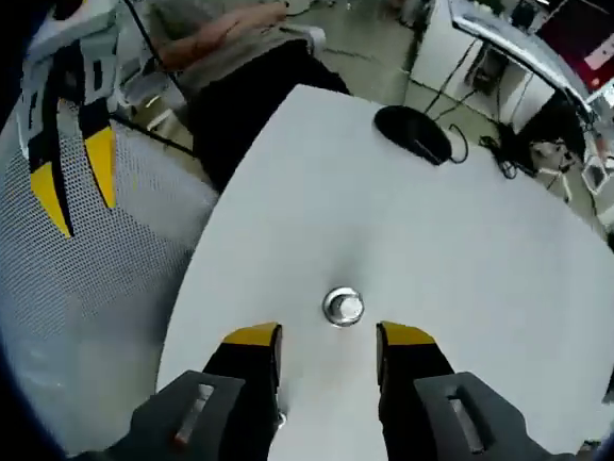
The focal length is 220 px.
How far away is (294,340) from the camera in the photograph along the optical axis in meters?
0.197

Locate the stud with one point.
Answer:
(345,306)

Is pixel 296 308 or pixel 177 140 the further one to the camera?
pixel 177 140

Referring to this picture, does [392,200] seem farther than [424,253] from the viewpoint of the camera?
Yes

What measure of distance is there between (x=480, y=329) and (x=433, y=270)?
9.9 centimetres

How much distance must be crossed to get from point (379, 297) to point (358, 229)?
0.239ft

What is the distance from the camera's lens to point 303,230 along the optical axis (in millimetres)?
231

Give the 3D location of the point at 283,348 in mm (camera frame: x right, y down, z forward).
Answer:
(-24, 113, 194)

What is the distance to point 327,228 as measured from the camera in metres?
0.231

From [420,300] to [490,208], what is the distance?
167 millimetres

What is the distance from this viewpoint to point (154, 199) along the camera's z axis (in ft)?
0.654

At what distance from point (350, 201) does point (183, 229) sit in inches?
7.94

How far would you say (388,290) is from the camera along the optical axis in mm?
207

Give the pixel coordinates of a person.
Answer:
[229,33]

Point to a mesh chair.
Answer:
(80,320)

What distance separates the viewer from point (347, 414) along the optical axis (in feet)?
0.547

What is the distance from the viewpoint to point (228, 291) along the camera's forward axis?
0.215 meters

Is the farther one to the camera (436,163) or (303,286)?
(436,163)

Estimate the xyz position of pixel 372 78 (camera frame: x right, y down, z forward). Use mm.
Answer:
(511, -1218, 1447)

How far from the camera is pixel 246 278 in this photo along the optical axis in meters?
0.218
